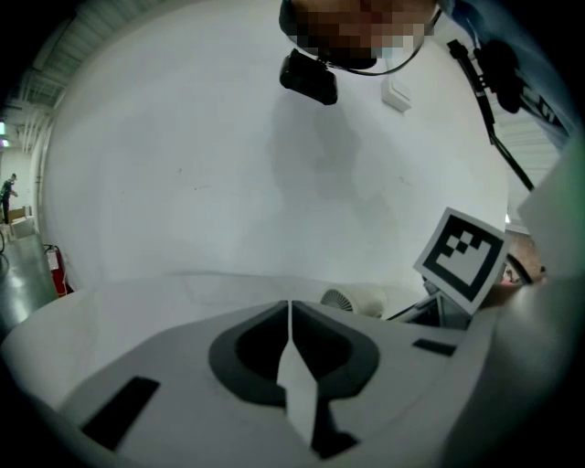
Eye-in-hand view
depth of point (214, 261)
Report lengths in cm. Estimated at 31.6 cm.
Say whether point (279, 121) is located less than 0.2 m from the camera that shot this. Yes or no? No
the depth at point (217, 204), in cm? Approximately 28.7 cm.
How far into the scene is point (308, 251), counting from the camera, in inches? Somewhere near 13.0 in.
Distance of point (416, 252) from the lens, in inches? About 14.4 in from the camera.
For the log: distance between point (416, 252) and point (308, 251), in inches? That's roughly 14.7 in.
